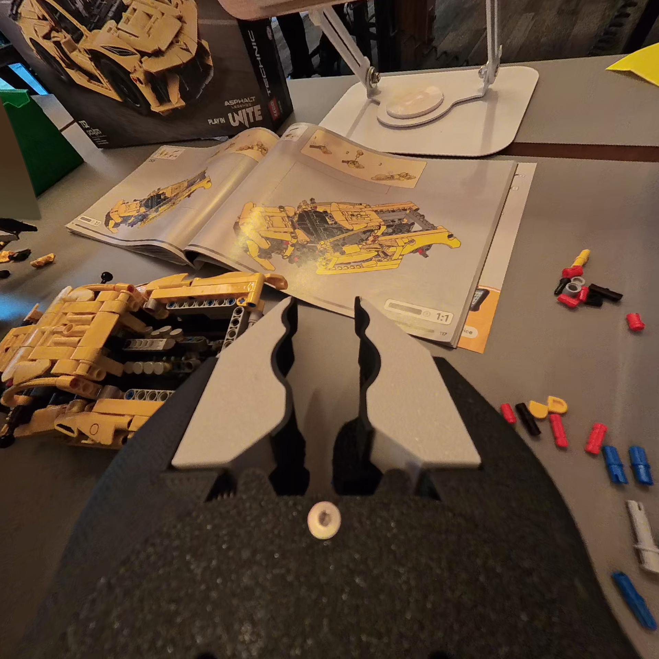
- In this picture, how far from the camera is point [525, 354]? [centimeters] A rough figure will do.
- In this image, the depth of point [525, 354] is roughly 16 centimeters.
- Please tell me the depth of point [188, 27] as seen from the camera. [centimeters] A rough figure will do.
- The z-distance from the camera to point [188, 27] is 31 centimeters.
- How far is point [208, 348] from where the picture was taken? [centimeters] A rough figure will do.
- In this image, the depth of point [208, 348] is roughly 19 centimeters.
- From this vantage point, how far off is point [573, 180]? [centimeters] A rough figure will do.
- The camera sees point [573, 180] at a depth of 22 centimeters.
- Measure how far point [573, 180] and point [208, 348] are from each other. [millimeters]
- Straight-line distance, point [573, 180] to point [208, 348]: 307 millimeters.
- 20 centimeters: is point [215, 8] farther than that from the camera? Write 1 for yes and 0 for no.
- 1
